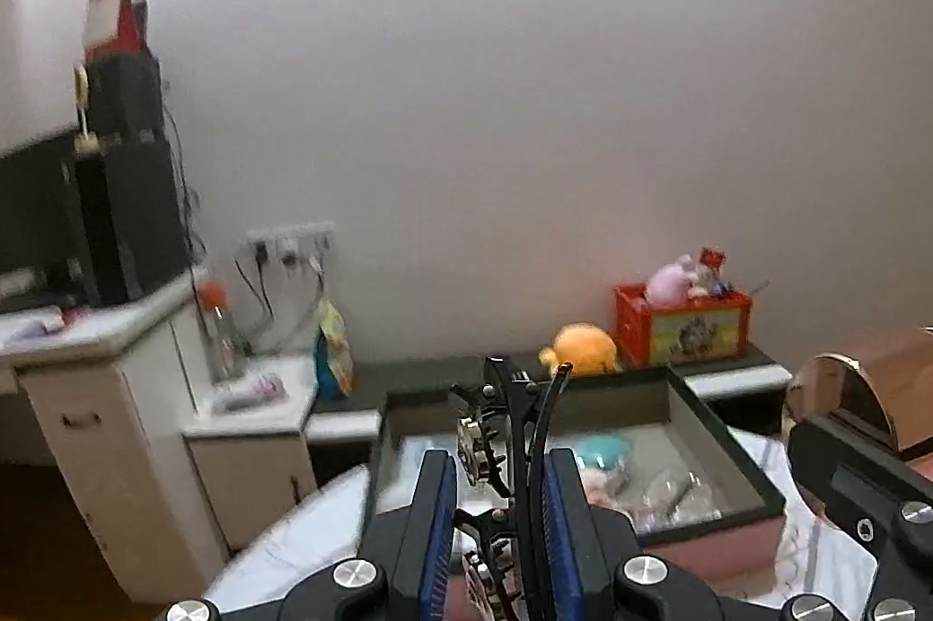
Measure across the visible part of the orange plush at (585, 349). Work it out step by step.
Physical span ≈ 16.5 cm
Edges: (545, 349), (616, 349)
Span in the image = 616 − 545 = 71 px
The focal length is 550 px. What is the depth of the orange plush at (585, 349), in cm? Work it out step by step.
Distance = focal length × physical span / span in the image = 550 × 16.5 / 71 = 127.8 cm
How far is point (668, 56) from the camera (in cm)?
130.8
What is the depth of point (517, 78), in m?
1.298
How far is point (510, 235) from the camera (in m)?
1.428
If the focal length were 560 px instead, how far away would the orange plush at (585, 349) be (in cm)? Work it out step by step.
Distance = focal length × physical span / span in the image = 560 × 16.5 / 71 = 130.1 cm
